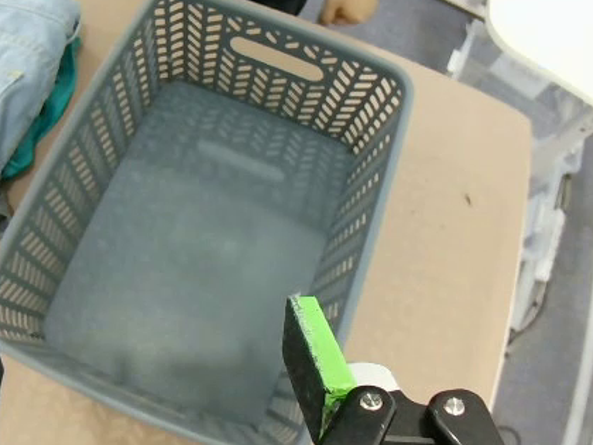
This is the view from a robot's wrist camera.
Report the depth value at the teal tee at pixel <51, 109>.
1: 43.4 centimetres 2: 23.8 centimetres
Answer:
1
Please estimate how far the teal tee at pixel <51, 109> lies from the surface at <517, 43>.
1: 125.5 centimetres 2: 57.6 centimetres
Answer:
2
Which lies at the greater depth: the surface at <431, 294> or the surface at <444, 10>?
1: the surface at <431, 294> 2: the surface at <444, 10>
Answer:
2
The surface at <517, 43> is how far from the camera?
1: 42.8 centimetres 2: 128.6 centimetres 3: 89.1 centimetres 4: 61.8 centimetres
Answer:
4
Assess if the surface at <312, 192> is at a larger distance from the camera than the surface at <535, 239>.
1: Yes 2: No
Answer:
2
